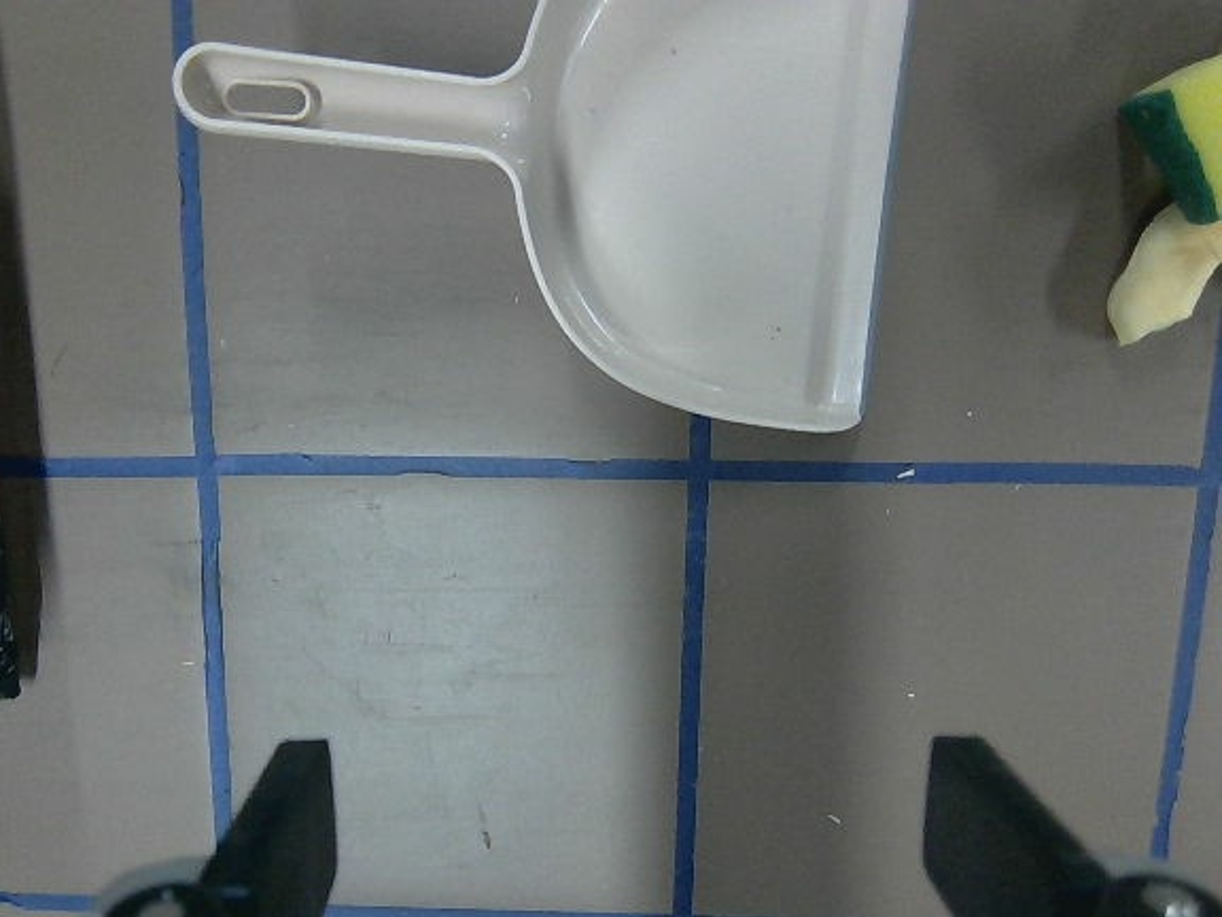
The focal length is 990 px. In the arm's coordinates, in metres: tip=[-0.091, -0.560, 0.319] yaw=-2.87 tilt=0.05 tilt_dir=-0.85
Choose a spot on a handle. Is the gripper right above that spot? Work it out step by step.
Handle: pixel (234, 90)
Spot straight below the gripper: (615, 482)
Error right in the picture ≈ -0.137 m
Error up in the picture ≈ 0.157 m
Picture right, in the arm's axes = (cos(yaw), sin(yaw)) = (cos(-2.87), sin(-2.87)) = (-0.963, -0.268)
Picture up, in the arm's axes = (-sin(yaw), cos(yaw)) = (0.268, -0.963)
Move = error right × picture right + error up × picture up = -0.137 × (-0.963, -0.268) + 0.157 × (0.268, -0.963) = (0.174, -0.114) m
New position = tip + move = (-0.091, -0.560) + (0.174, -0.114) = (0.083, -0.674) m
Length of the move = √(0.174² + (-0.114)²) = 0.208 m
Lined up (within 0.02 m)? 0.208 ≥ 0.02, so no
